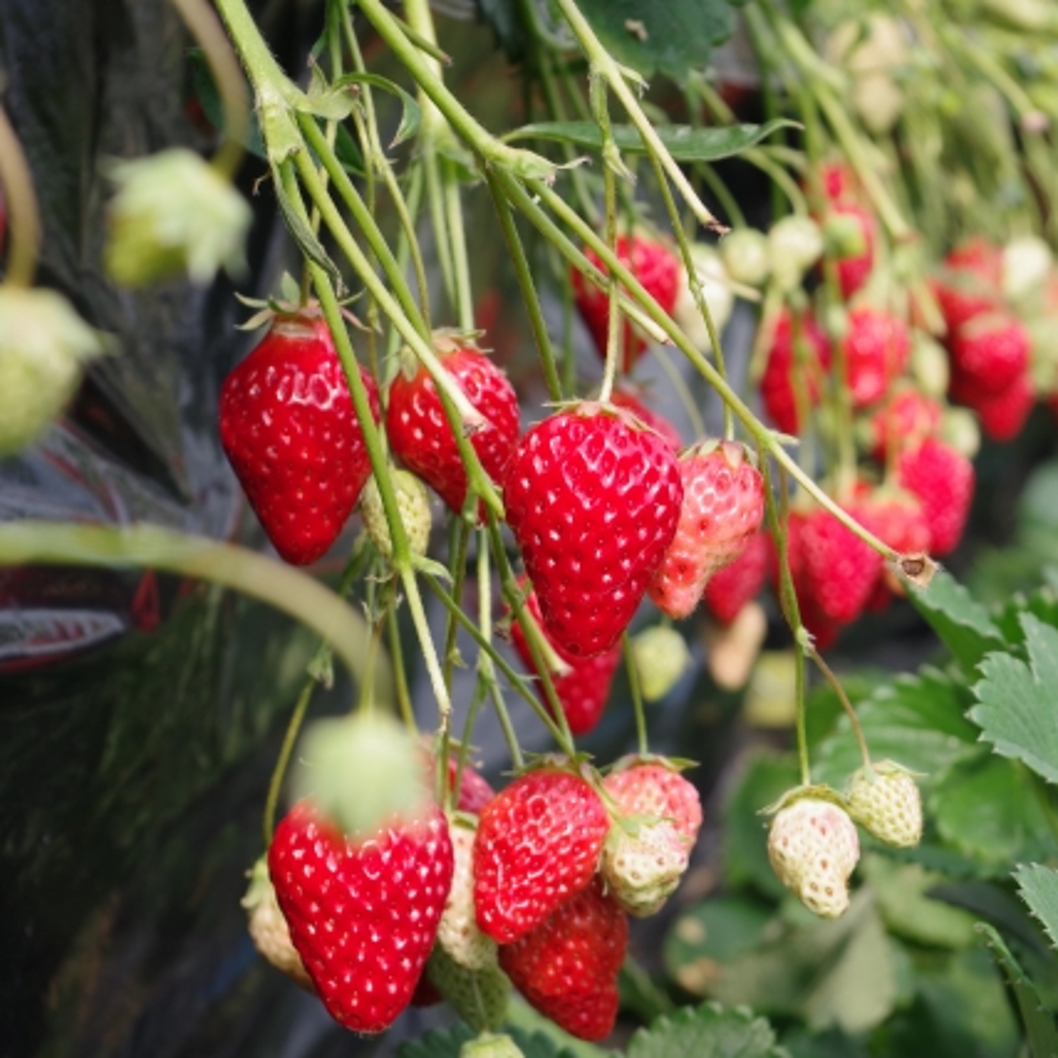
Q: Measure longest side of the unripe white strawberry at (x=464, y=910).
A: 28 millimeters
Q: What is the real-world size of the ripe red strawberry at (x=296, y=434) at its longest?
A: 44 millimeters
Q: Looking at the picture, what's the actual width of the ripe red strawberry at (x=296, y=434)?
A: 28 millimeters
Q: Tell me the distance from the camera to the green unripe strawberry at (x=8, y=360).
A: 279 millimeters
